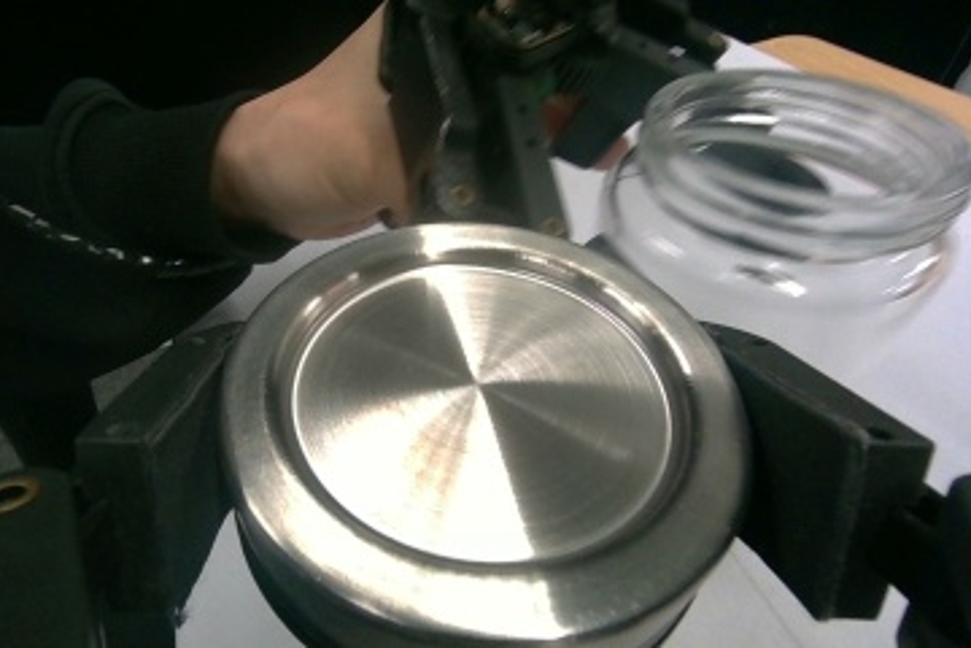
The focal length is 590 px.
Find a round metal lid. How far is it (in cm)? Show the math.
Location: (486, 446)
Edge pixels: (226, 421), (743, 442)
Size in pixels = √((743 - 226)² + (442 - 421)²) = 517 px
Actual size ≈ 6.3 cm
Distance = focal length × actual size / size in pixels = 590 × 6.3 / 517 = 7.2 cm
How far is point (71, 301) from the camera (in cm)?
25.7
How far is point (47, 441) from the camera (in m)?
0.447
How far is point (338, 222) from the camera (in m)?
0.215
